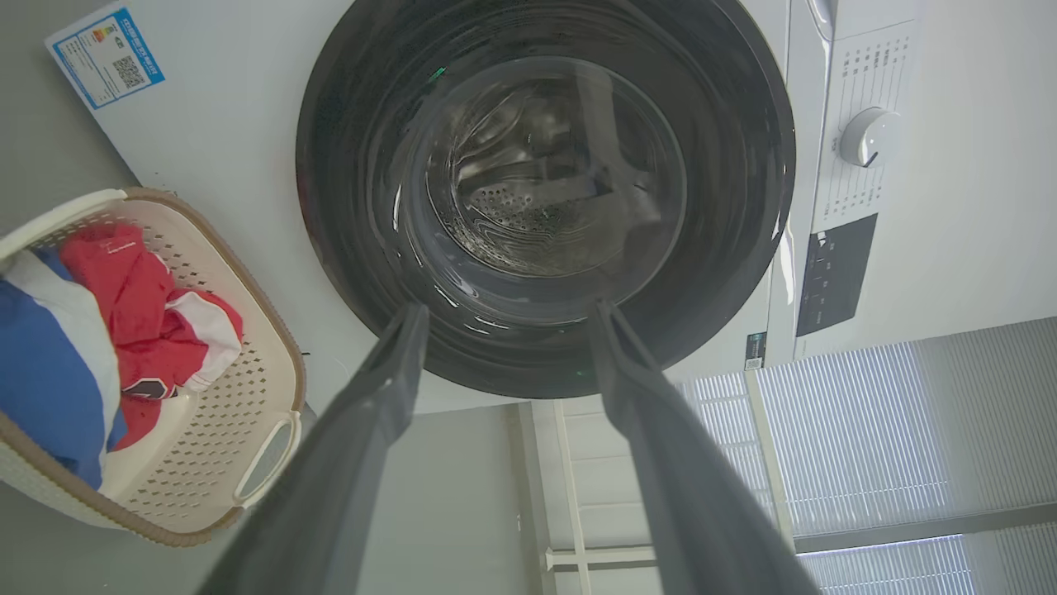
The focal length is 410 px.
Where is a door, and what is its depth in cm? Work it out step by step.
Location: (347, 206)
Edge pixels: (300, 199), (791, 199)
Span in pixels = 791 − 300 = 491 px
True span ≈ 49.2 cm
Distance from the camera = focal length × true span / span in pixels = 410 × 49.2 / 491 = 41.1 cm
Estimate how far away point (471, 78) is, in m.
0.38
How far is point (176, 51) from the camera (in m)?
0.38
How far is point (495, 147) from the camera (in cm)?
46.1
